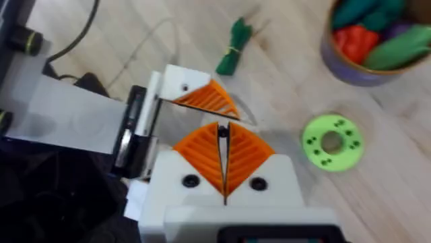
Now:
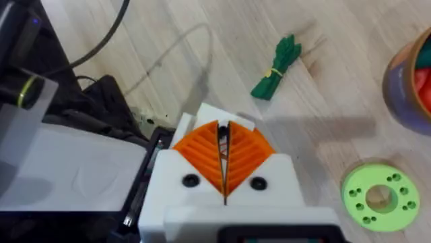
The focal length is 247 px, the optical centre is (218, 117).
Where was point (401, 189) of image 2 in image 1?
[347, 132]
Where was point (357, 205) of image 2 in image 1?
[315, 151]
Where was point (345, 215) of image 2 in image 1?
[306, 161]
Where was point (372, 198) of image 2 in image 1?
[326, 144]
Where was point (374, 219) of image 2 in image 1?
[329, 160]
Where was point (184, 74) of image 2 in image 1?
[156, 63]
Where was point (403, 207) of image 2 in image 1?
[351, 147]
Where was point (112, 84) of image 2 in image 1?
[94, 80]
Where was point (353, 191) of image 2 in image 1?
[310, 140]
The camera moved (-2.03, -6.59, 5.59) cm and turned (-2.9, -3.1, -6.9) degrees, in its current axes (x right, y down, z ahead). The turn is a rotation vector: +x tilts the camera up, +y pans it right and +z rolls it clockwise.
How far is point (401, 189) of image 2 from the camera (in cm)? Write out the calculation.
Same point in image 1: (347, 132)
Lens distortion: small
With the camera's turn undone = (347, 132) rotated by (2.9, 3.1, 6.9) degrees = (362, 136)
Disparity in y = 136 - 189 = -53 px
Pixels from centre = 136 - 117 = 19 px
Depth = (focal length * move down - pixels from centre * move ahead) / disparity = (247 * (-6.59) - 19 * 5.59) / (-53) = (-1627.73 - 106.21) / (-53) = -1733.94 / (-53) = 32.7 cm
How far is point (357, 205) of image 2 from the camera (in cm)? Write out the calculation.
Same point in image 1: (315, 151)
Lens distortion: small
With the camera's turn undone = (315, 151) rotated by (2.9, 3.1, 6.9) degrees = (326, 151)
Disparity in y = 151 - 205 = -54 px
Pixels from centre = 151 - 117 = 34 px
Depth = (focal length * move down - pixels from centre * move ahead) / disparity = (247 * (-6.59) - 34 * 5.59) / (-54) = (-1627.73 - 190.06) / (-54) = -1817.79 / (-54) = 33.7 cm
